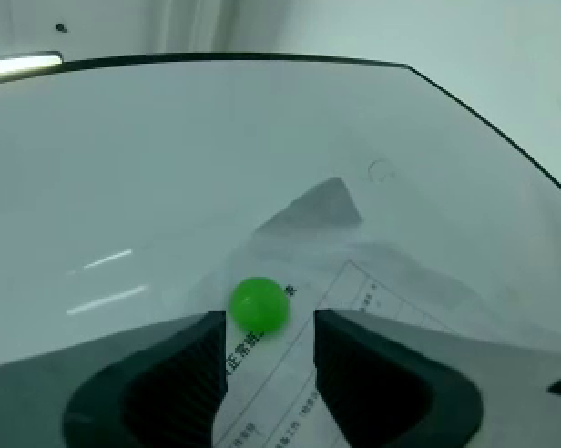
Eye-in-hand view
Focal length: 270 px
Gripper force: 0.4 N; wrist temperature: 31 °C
**distance from camera to the green magnet at (x=261, y=306)? Spell it out.**
fourteen centimetres

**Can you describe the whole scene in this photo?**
Two dark gripper fingers reach in from the bottom edge toward a round, bright green object. Beneath it is printed paper with Chinese text and table lines, against a glossy pale surface with a dark edge. A white wall or panel is visible in the background.

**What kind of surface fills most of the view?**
It is a smooth, glossy, pale surface with a dark edge and some light reflections.

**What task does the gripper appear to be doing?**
Reaching for the round green object

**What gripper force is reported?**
0.4 N

